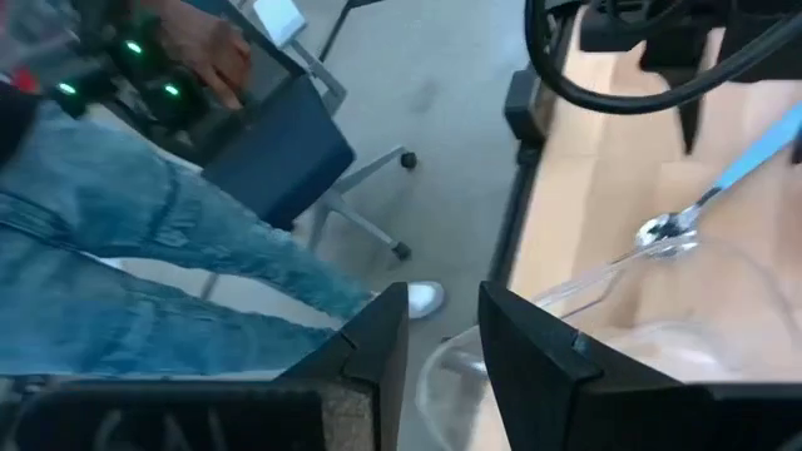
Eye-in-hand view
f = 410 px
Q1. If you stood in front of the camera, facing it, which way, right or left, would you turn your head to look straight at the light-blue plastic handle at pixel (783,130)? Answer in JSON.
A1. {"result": "left"}

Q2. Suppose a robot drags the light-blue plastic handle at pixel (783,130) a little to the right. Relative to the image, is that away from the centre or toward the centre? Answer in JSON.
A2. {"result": "away from the centre"}

